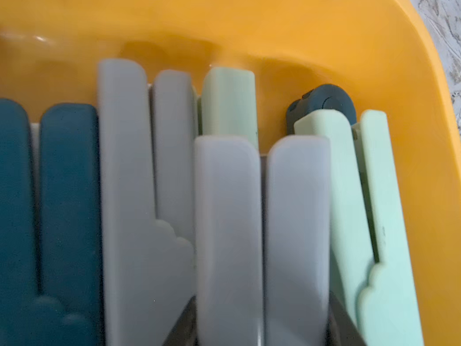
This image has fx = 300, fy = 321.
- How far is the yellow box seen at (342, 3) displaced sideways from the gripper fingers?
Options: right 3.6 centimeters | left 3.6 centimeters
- right 3.6 centimeters
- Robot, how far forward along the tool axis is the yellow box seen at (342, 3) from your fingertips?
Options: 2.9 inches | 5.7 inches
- 2.9 inches
